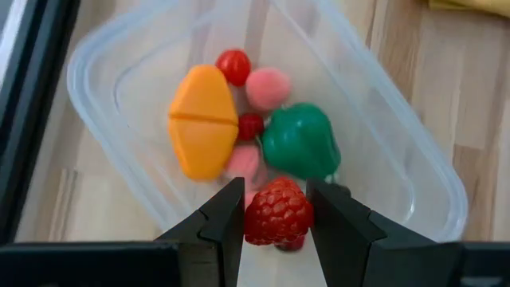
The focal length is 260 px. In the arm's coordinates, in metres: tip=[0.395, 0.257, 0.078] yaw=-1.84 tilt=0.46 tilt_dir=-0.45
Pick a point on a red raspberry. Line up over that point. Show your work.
Red raspberry: at (279, 214)
Going straight down, the gripper lands at: (280, 190)
Error right in the picture: about -0.003 m
Error up in the picture: about -0.008 m
Picture right, in the arm's axes = (cos(yaw), sin(yaw)) = (cos(-1.84), sin(-1.84)) = (-0.266, -0.964)
Picture up, in the arm's axes = (-sin(yaw), cos(yaw)) = (0.964, -0.266)
Move = error right * picture right + error up * picture up = -0.003 * (-0.266, -0.964) + (-0.008) * (0.964, -0.266) = (-0.007, 0.005) m
New position = tip + move = (0.395, 0.257) + (-0.007, 0.005) = (0.388, 0.262) m
Length of the move = sqrt((-0.007)^2 + 0.005^2) = 0.009 m
Lined up before the move (within 0.02 m)? 0.009 < 0.02, so yes
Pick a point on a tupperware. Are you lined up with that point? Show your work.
Tupperware: at (133, 59)
Going straight down, the gripper lands at: (280, 190)
Error right in the picture: about -0.098 m
Error up in the picture: about 0.095 m
Picture right, in the arm's axes = (cos(yaw), sin(yaw)) = (cos(-1.84), sin(-1.84)) = (-0.266, -0.964)
Picture up, in the arm's axes = (-sin(yaw), cos(yaw)) = (0.964, -0.266)
Move = error right * picture right + error up * picture up = -0.098 * (-0.266, -0.964) + 0.095 * (0.964, -0.266) = (0.118, 0.069) m
New position = tip + move = (0.395, 0.257) + (0.118, 0.069) = (0.513, 0.326) m
Length of the move = sqrt(0.118^2 + 0.069^2) = 0.137 m
Lined up (within 0.02 m)? 0.137 >= 0.02, so no
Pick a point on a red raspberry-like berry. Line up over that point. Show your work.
Red raspberry-like berry: at (250, 124)
Going straight down, the gripper lands at: (280, 190)
Error right in the picture: about -0.008 m
Error up in the picture: about 0.041 m
Picture right, in the arm's axes = (cos(yaw), sin(yaw)) = (cos(-1.84), sin(-1.84)) = (-0.266, -0.964)
Picture up, in the arm's axes = (-sin(yaw), cos(yaw)) = (0.964, -0.266)
Move = error right * picture right + error up * picture up = -0.008 * (-0.266, -0.964) + 0.041 * (0.964, -0.266) = (0.042, -0.003) m
New position = tip + move = (0.395, 0.257) + (0.042, -0.003) = (0.437, 0.254) m
Length of the move = sqrt(0.042^2 + (-0.003)^2) = 0.042 m
Lined up before the move (within 0.02 m)? 0.042 >= 0.02, so no
